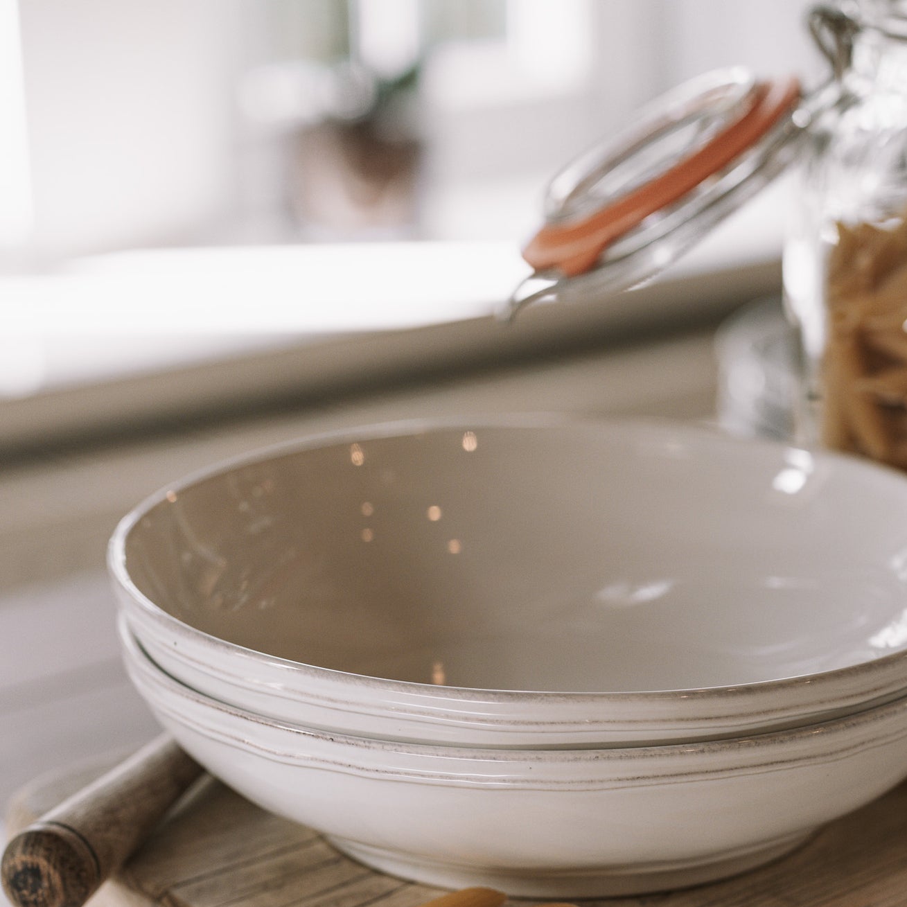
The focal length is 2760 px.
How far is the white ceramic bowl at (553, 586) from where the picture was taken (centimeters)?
Approximately 76.8 centimeters.
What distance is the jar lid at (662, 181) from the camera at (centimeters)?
The depth is 76.1 centimeters.
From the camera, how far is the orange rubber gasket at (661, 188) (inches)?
Its depth is about 29.9 inches.
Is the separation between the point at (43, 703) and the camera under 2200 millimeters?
Yes.
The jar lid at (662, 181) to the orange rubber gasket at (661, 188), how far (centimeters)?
Looks like 0.3 centimeters.
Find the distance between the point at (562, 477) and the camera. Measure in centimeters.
Depth: 77.8 centimeters.
